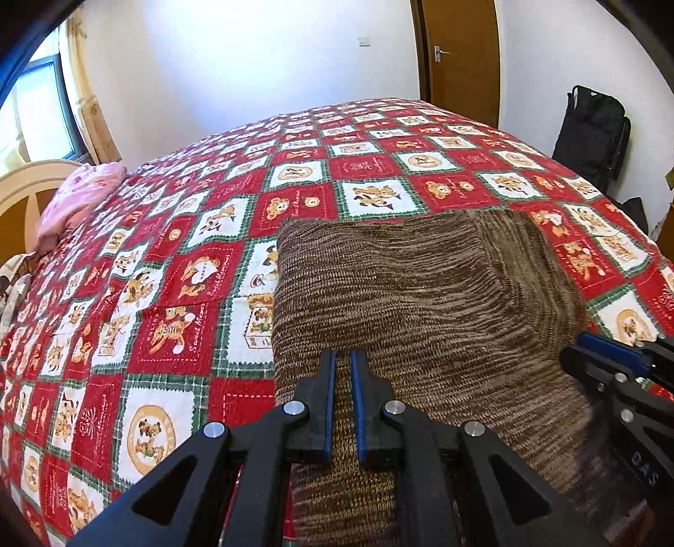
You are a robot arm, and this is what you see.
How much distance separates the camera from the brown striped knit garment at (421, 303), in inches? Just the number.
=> 5.3
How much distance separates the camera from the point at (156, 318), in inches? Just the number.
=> 7.7
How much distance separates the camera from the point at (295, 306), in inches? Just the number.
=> 5.3
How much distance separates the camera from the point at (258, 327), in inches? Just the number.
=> 6.9
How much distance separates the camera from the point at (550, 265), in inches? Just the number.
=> 5.4
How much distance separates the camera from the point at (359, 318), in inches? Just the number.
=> 5.0
